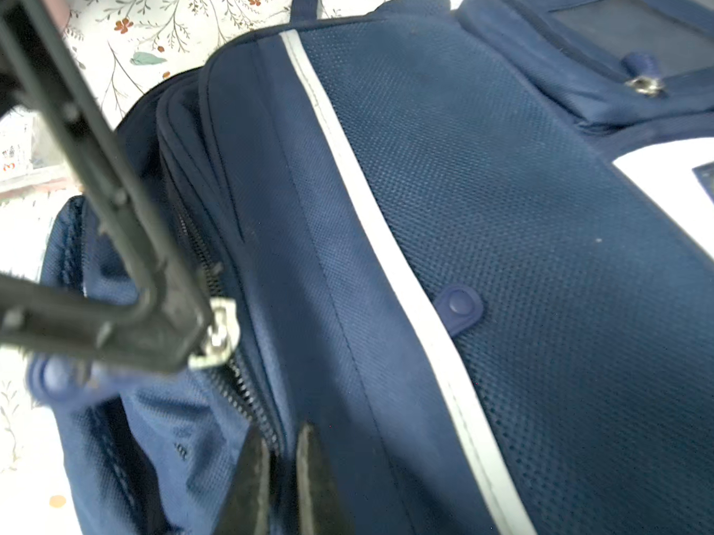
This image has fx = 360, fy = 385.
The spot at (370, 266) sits 4.8 in from the camera.
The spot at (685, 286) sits 5.6 in from the camera.
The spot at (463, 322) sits 4.7 in from the camera.
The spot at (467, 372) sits 4.5 in from the camera.
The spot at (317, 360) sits 4.2 in from the camera.
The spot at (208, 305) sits 2.8 in from the camera.
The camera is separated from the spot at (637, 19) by 9.5 in.
